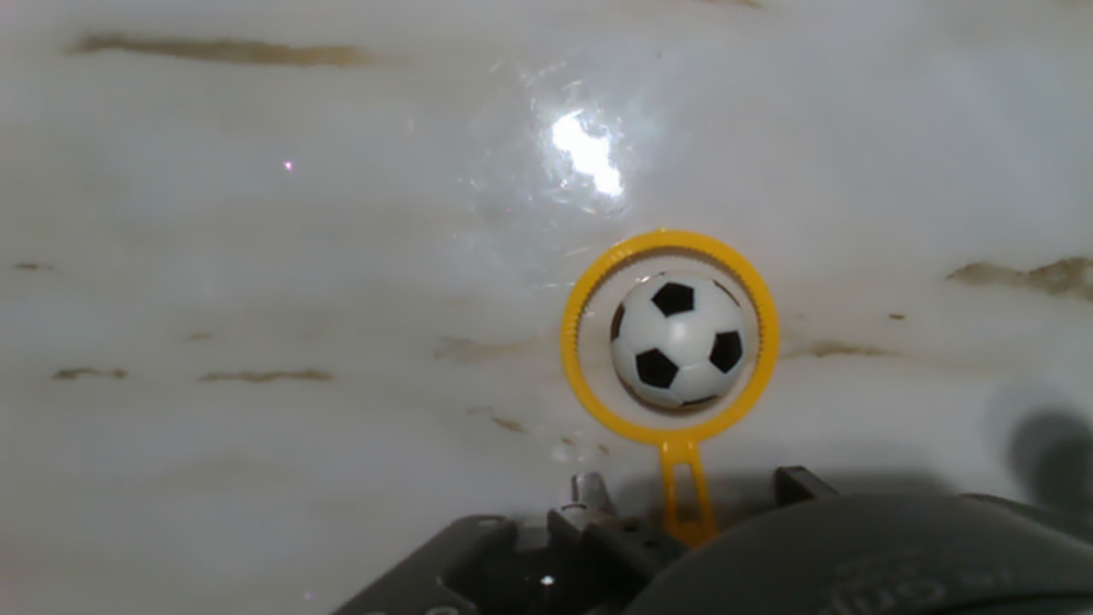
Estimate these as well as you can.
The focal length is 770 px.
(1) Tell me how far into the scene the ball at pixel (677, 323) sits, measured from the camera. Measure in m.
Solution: The camera is 0.184 meters from the ball at pixel (677, 323).
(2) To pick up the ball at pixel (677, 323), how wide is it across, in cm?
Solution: Around 3.2 centimeters across.
